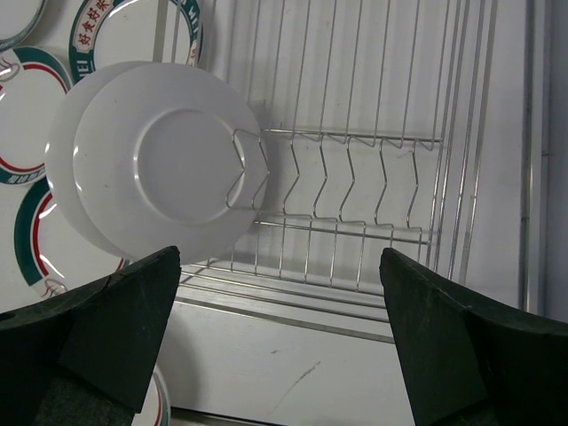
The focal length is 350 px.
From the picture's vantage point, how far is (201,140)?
32.0 cm

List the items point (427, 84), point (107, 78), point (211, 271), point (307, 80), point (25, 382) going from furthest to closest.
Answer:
point (211, 271) → point (307, 80) → point (427, 84) → point (107, 78) → point (25, 382)

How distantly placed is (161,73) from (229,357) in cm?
33.8

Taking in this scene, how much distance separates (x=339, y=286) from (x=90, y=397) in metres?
0.34

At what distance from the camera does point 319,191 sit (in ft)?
1.33

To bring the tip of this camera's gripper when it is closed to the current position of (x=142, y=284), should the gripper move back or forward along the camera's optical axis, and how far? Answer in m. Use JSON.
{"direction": "back", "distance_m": 0.037}

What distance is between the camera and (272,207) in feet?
1.39

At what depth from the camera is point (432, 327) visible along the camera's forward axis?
9.3cm

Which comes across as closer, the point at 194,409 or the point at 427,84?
the point at 427,84

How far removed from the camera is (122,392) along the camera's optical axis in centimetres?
10.1

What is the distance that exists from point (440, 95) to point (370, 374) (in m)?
0.33

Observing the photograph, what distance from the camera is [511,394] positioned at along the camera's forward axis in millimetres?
62

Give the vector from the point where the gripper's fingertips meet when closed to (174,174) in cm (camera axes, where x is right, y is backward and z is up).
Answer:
(-9.7, -15.6, 5.1)

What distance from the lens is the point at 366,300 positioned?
40.0 cm

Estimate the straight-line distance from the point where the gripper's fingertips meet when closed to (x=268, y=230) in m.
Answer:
0.28

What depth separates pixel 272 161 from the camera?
0.42 metres

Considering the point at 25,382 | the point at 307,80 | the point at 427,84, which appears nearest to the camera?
the point at 25,382

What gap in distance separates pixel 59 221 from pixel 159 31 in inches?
11.90

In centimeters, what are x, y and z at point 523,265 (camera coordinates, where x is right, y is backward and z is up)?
(24.5, -36.5, -5.8)

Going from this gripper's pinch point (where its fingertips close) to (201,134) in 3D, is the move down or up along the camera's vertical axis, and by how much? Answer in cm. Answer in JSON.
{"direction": "up", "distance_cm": 8.9}

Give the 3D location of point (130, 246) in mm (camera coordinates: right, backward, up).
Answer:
(-142, -307, -31)

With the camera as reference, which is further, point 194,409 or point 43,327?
point 194,409

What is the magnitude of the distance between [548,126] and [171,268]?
41.2cm

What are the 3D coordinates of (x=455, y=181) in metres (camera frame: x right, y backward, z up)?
(0.177, -0.374, 0.032)

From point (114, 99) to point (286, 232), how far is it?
226 mm

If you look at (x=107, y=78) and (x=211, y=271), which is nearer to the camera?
(x=107, y=78)

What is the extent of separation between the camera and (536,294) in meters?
0.36
